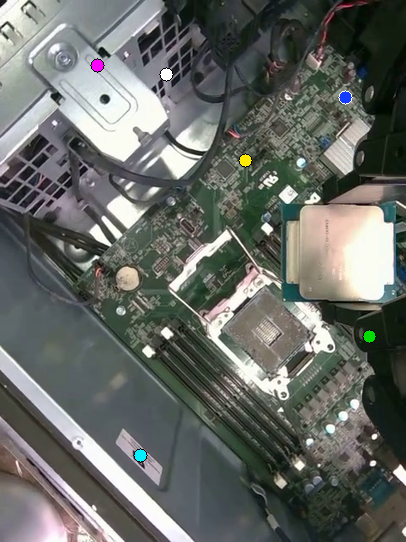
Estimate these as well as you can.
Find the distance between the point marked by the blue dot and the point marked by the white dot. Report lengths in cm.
roughly 15.5 centimetres
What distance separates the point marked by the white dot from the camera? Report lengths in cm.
roughly 26.9 centimetres
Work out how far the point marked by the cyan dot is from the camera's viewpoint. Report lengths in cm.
roughly 17.0 centimetres
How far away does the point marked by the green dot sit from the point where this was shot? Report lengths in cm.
roughly 10.1 centimetres
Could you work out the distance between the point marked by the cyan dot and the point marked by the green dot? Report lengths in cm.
roughly 13.2 centimetres
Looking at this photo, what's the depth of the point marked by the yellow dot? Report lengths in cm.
roughly 28.7 centimetres
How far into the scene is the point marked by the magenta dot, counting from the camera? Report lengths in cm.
roughly 20.4 centimetres
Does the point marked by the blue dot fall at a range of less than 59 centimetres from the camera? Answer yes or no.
yes
